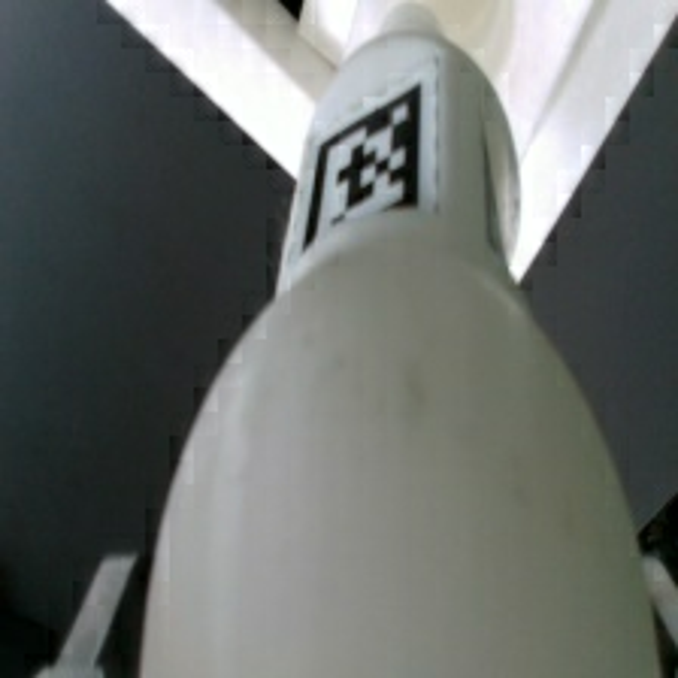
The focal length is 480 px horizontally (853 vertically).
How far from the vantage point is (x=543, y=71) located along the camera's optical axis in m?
0.17

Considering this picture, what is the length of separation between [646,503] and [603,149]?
0.14 metres

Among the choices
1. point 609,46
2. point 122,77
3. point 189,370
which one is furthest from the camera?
point 189,370

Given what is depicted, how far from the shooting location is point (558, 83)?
171 millimetres

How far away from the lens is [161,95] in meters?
0.21

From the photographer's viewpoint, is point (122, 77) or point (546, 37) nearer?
point (546, 37)

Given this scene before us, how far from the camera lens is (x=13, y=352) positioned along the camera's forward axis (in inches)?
10.97

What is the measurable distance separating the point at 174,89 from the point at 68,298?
0.10m

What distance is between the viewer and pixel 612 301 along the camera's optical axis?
0.768 feet

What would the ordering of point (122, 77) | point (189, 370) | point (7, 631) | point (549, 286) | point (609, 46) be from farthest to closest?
point (7, 631) → point (189, 370) → point (549, 286) → point (122, 77) → point (609, 46)

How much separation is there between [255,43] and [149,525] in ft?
0.74

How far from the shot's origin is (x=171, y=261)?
24.7cm

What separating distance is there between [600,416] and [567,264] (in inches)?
2.47

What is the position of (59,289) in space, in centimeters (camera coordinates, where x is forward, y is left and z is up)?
(25.9, 15.4, 1.4)

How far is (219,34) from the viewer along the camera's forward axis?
17.2cm

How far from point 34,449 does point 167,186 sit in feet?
0.53

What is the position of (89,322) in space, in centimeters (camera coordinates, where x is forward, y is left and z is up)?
(26.6, 14.1, 0.4)

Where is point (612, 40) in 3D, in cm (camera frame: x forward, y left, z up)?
(16.1, -9.0, 5.5)

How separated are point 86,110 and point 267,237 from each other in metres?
0.09

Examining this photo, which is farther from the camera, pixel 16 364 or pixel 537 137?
pixel 16 364

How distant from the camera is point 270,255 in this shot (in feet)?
0.79

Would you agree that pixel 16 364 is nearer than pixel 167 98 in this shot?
No

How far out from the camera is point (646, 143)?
0.672ft
